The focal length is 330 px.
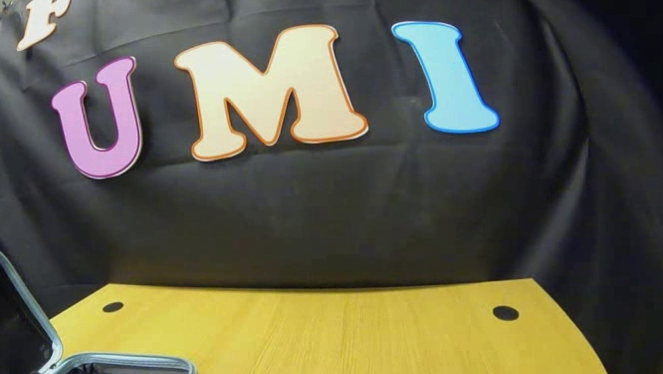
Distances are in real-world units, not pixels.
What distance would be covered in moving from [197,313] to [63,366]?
0.318 meters

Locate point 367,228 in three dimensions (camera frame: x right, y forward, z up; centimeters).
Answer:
(7.9, 67.1, -9.6)

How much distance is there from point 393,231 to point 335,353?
0.316 metres

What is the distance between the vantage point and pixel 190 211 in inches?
25.83

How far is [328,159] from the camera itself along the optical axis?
2.167 feet

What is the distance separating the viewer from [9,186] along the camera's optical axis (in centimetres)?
60.8

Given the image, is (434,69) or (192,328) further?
(434,69)

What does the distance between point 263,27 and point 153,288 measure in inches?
31.09

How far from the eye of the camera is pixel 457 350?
0.435m

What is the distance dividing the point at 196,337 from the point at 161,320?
0.120m

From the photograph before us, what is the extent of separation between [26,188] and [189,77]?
2.041 ft

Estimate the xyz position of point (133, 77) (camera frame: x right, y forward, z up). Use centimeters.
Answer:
(-43.5, 63.1, 33.3)

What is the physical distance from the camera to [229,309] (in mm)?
585

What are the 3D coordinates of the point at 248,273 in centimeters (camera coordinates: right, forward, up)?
(-18.5, 68.0, -22.3)

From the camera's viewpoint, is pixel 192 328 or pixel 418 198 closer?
pixel 192 328

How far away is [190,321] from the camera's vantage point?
0.529m

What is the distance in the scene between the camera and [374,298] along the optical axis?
633mm

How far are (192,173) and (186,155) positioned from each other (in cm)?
4.8

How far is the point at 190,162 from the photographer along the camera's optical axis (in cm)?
64.9

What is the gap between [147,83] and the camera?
2.080 feet
